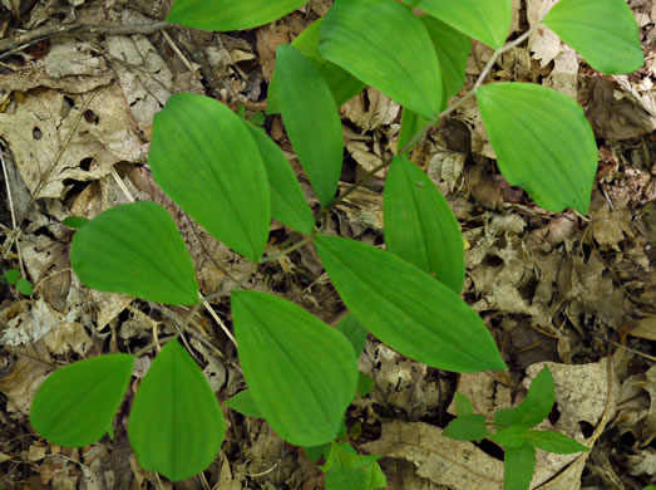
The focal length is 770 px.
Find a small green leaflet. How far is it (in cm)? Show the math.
Location: (408, 307)
Opposite edges: (315, 241), (503, 367)
Size in the image = √((503 − 315)² + (367 − 241)²) = 226 px
Actual size ≈ 10.0 cm
Depth = focal length × actual size ÷ size in the image = 770 × 10.0 ÷ 226 = 34.1 cm
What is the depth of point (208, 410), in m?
0.33
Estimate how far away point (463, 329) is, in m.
0.34
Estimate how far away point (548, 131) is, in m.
0.36
